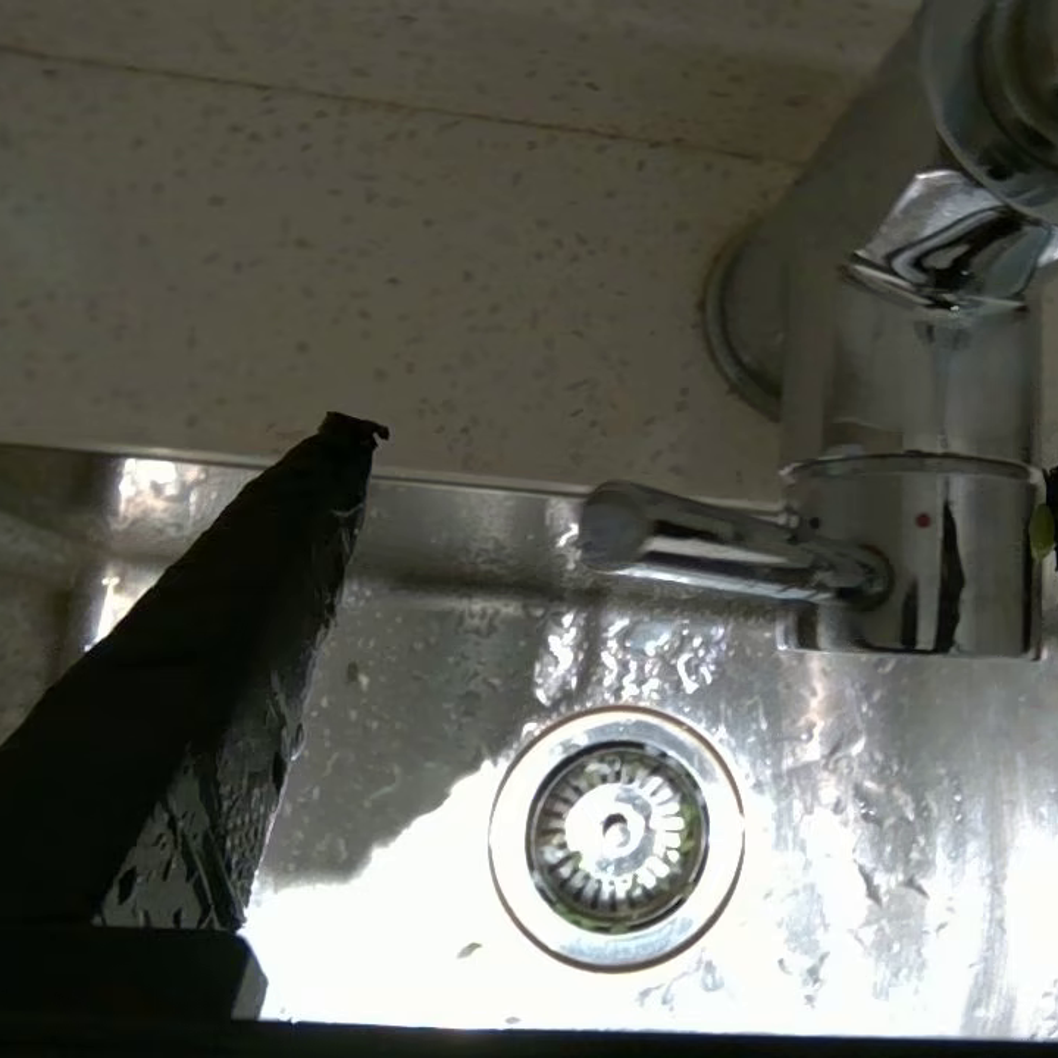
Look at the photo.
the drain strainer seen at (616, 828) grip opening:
11cm
